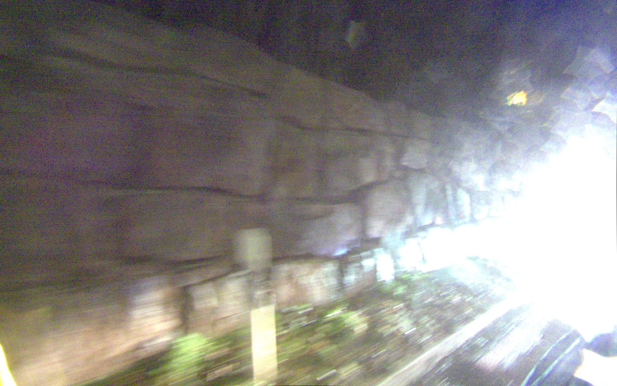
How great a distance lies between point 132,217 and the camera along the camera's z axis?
2.19 metres

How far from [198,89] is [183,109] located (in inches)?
8.0

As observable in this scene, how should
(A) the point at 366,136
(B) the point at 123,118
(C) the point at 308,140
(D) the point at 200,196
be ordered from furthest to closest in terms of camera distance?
(A) the point at 366,136 → (C) the point at 308,140 → (D) the point at 200,196 → (B) the point at 123,118

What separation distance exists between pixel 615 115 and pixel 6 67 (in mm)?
68420

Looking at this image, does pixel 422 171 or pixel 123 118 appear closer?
pixel 123 118

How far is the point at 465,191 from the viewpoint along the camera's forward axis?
5644 mm

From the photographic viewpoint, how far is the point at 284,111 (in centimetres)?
315

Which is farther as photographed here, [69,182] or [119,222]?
[119,222]

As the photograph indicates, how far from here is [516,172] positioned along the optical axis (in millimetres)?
7617

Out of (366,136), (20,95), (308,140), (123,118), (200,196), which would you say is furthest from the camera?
(366,136)

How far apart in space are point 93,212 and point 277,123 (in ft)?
5.50

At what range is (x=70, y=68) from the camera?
79.0 inches

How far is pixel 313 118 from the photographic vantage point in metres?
3.39

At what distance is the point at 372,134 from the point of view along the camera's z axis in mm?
3980

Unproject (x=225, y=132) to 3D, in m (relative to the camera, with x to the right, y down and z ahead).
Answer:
(-0.66, -0.45, 2.65)

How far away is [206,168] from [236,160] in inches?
10.4

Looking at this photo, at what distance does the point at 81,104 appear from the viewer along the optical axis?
6.65 feet

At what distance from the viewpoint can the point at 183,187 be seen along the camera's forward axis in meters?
2.54

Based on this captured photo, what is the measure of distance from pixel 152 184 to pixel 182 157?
11.6 inches

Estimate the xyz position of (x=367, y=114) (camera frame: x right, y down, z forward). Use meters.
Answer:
(0.77, -0.88, 3.88)

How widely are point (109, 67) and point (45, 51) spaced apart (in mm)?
346

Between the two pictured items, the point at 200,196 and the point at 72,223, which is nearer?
the point at 72,223

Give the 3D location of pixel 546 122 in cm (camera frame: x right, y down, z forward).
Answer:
(1764, -468, 2328)
